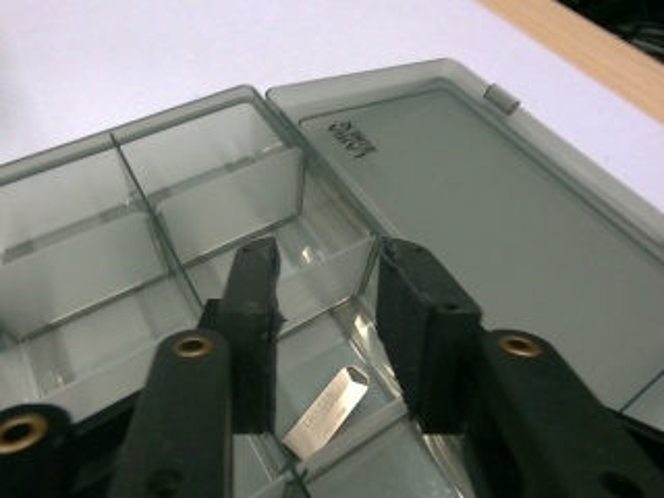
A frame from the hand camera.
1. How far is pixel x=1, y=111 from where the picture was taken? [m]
0.232 m
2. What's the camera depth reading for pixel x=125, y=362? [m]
0.123 m
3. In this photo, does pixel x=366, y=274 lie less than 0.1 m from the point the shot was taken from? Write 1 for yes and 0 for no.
0
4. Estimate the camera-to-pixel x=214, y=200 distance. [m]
0.168 m
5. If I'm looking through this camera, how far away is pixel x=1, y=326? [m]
0.148 m
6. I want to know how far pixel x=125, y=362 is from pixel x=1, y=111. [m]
0.198 m
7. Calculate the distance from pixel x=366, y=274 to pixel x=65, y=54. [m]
0.239 m
